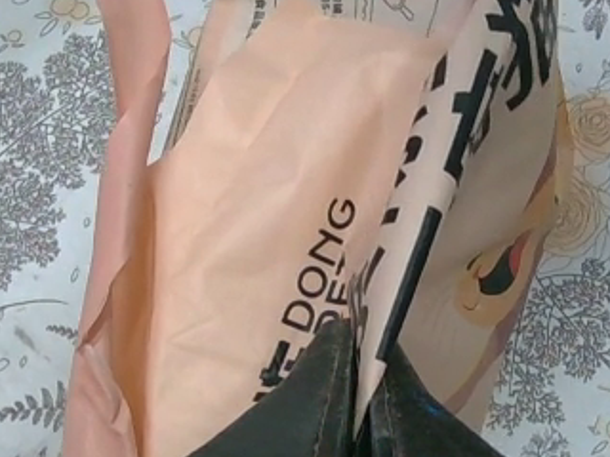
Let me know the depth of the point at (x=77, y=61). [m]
Roughly 0.323 meters from the viewpoint.
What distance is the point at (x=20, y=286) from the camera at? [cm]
Roughly 29.8 centimeters from the viewpoint.
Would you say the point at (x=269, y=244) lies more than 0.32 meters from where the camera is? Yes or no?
no
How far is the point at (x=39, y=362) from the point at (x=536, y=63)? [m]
Best guess: 0.221 meters.
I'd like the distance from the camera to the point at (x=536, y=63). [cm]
The depth is 14.6 centimeters.
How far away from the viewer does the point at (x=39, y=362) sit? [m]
It's roughly 0.289 meters from the lens.
